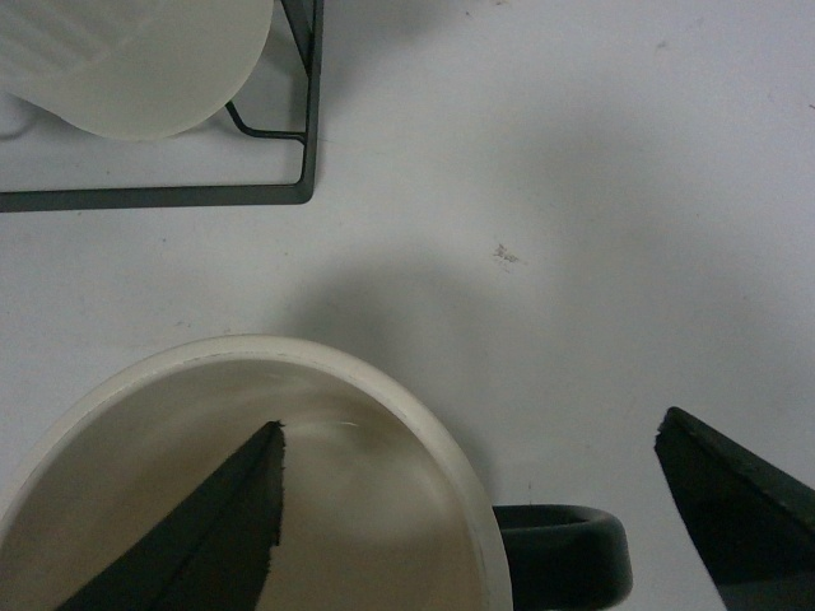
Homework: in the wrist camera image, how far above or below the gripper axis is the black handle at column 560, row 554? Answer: down 0.8 inches
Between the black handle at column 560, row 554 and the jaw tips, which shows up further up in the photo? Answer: the jaw tips
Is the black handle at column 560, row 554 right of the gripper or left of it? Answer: right
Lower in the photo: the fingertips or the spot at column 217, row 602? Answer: the spot at column 217, row 602
